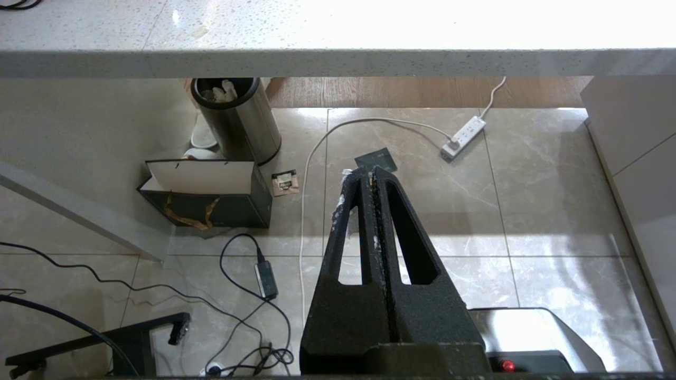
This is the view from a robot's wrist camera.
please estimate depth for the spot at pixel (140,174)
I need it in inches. 44 inches.
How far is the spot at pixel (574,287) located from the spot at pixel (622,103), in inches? 25 inches.
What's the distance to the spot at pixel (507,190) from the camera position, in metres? 1.23 metres.
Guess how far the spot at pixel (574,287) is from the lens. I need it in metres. 1.08 metres.
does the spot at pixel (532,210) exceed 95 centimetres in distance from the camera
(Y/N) Y.
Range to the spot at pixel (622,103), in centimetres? 111 centimetres.
